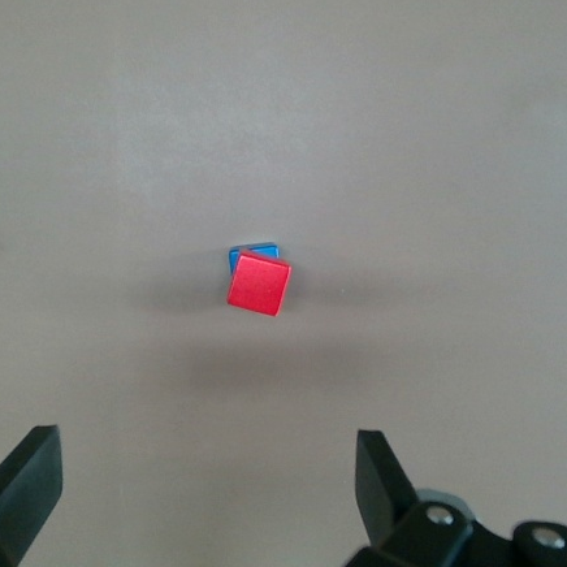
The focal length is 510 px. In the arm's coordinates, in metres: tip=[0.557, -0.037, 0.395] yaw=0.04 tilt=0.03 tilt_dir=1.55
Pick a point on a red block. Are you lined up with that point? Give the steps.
Red block: at (259, 285)
Going straight down, the gripper lands at: (231, 294)
Offset right in the picture ≈ 0.026 m
Offset up in the picture ≈ 0.007 m
Picture right, in the arm's axes = (cos(yaw), sin(yaw)) = (cos(0.04), sin(0.04)) = (0.999, 0.040)
Picture up, in the arm's axes = (-sin(yaw), cos(yaw)) = (-0.040, 0.999)
Move = offset right × picture right + offset up × picture up = 0.026 × (0.999, 0.040) + 0.007 × (-0.040, 0.999) = (0.026, 0.008) m
Goal = tip + move = (0.557, -0.037) + (0.026, 0.008) = (0.583, -0.029) m
Length of the move = √(0.026² + 0.008²) = 0.027 m
Lined up (within 0.02 m)? 0.027 ≥ 0.02, so no
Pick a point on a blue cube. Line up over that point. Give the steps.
Blue cube: at (271, 251)
Going straight down, the gripper lands at: (231, 294)
Offset right in the picture ≈ 0.039 m
Offset up in the picture ≈ 0.034 m
Picture right, in the arm's axes = (cos(yaw), sin(yaw)) = (cos(0.04), sin(0.04)) = (0.999, 0.040)
Picture up, in the arm's axes = (-sin(yaw), cos(yaw)) = (-0.040, 0.999)
Move = offset right × picture right + offset up × picture up = 0.039 × (0.999, 0.040) + 0.034 × (-0.040, 0.999) = (0.038, 0.036) m
Goal = tip + move = (0.557, -0.037) + (0.038, 0.036) = (0.595, -0.001) m
Length of the move = √(0.038² + 0.036²) = 0.052 m
Lined up already (within 0.02 m)? 0.052 ≥ 0.02, so no
